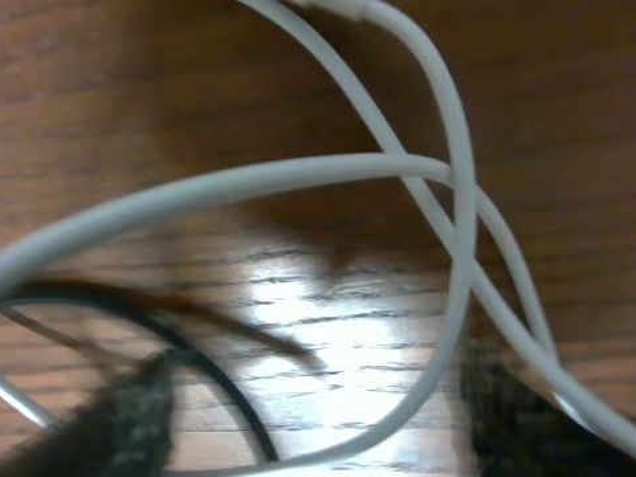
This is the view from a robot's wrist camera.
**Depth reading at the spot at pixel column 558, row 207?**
8.3cm

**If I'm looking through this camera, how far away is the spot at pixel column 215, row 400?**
10.4cm

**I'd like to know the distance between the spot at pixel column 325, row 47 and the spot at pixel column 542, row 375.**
8.2cm

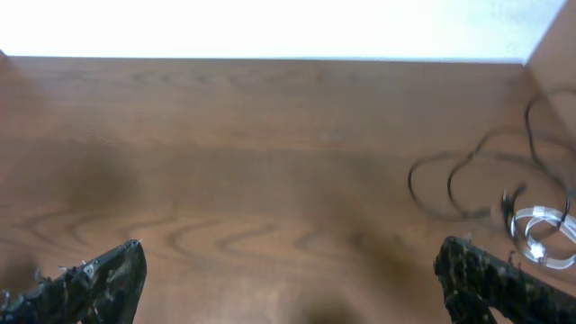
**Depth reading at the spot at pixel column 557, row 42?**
68.3cm

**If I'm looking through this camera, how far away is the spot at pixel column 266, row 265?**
49.4cm

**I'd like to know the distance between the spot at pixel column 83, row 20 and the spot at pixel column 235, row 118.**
55.1cm

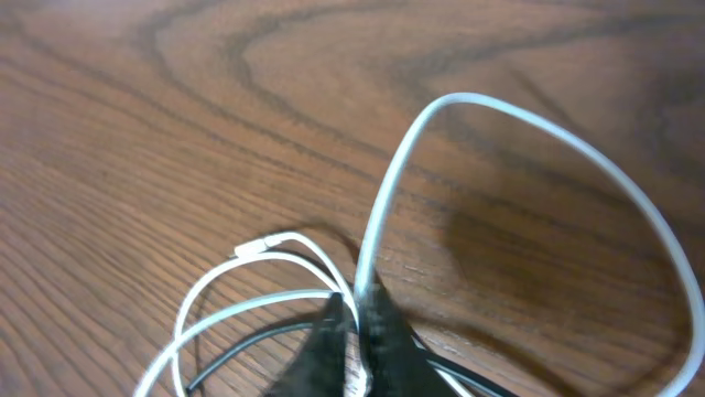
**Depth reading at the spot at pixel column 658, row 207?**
12.3cm

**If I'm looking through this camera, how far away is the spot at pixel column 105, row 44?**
26.8cm

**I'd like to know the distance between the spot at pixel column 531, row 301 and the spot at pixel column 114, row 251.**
23.1cm

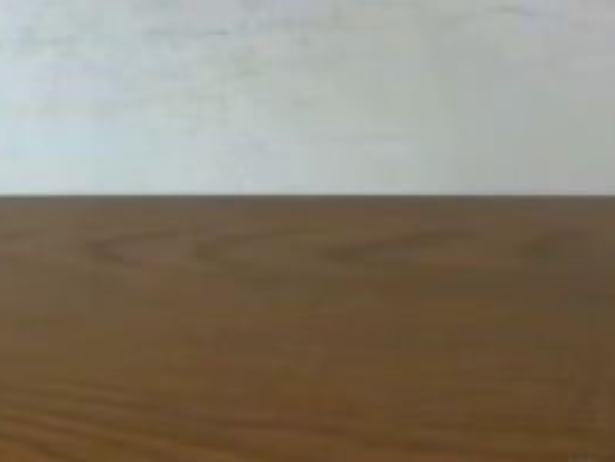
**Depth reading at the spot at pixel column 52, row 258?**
57.7cm

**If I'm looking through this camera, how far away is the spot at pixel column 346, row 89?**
58.3cm

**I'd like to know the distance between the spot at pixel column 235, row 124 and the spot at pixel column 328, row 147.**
7.8cm

